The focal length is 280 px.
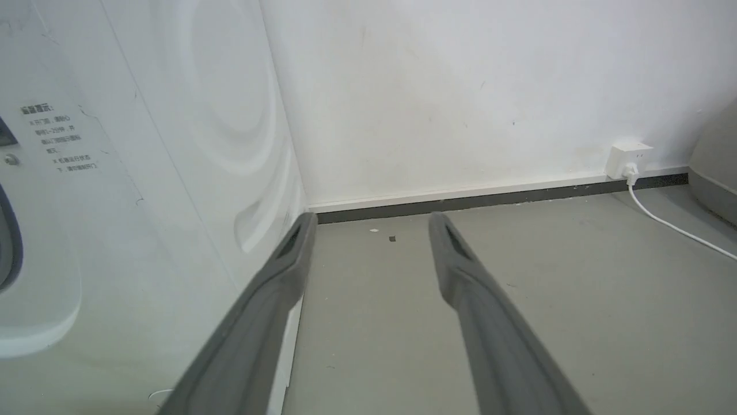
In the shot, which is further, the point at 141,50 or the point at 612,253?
the point at 612,253

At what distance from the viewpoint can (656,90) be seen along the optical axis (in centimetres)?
68.6

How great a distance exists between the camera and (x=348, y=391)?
474mm

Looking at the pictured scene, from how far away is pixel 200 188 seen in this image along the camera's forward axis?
0.918 ft

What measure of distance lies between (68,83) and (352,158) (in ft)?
1.99

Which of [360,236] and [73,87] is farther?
[360,236]

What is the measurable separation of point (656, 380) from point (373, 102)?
73.9cm

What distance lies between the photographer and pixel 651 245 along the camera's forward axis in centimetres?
65.9

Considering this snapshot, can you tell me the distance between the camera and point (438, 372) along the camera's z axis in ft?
1.60

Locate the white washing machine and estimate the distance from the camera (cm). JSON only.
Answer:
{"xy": [144, 172], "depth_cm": 20.9}

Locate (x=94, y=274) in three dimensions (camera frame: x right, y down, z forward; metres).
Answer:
(-0.239, 0.060, 0.241)

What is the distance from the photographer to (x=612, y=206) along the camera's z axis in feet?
2.59

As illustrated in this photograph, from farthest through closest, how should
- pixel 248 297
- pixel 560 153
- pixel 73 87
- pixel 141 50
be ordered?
pixel 560 153
pixel 141 50
pixel 73 87
pixel 248 297

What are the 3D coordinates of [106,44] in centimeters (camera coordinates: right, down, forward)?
(-17.4, -10.8, 18.2)

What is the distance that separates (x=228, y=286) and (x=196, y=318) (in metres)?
0.04

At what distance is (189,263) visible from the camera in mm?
251

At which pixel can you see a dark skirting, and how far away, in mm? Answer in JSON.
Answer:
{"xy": [489, 198], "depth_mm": 825}

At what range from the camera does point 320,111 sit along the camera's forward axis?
0.68 m

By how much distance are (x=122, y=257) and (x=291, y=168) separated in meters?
0.45
